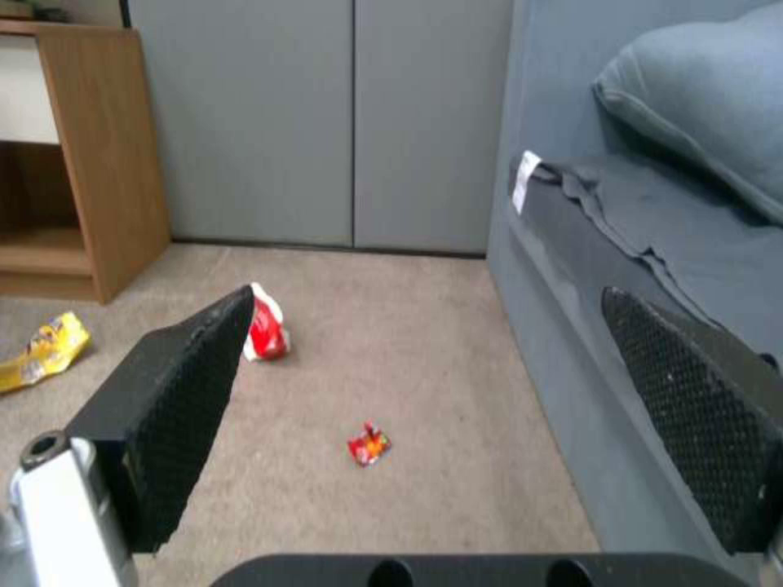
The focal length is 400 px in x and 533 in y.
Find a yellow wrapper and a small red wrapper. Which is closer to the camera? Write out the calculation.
Yellow wrapper: pixel (45, 350), depth ≈ 74.9 cm
Small red wrapper: pixel (369, 444), depth ≈ 64.8 cm
Depths: 64.8 < 74.9
Closer: small red wrapper
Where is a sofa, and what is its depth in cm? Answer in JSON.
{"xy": [620, 244], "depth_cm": 46.9}
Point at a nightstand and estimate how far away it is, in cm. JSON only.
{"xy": [99, 162], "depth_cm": 88.9}
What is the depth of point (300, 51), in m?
1.08
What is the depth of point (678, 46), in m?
0.69
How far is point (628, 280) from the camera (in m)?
0.44
